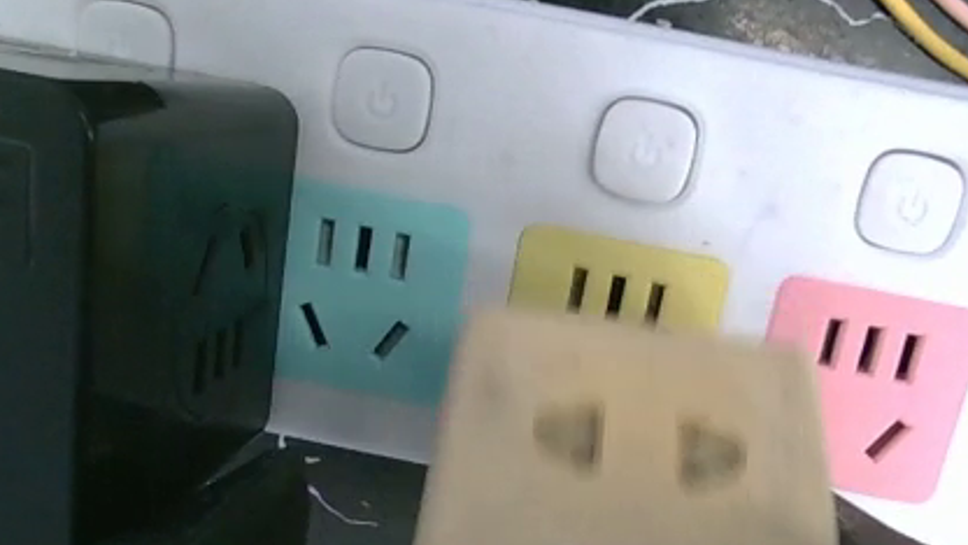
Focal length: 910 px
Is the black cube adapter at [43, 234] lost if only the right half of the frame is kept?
yes

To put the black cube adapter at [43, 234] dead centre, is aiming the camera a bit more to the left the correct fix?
yes

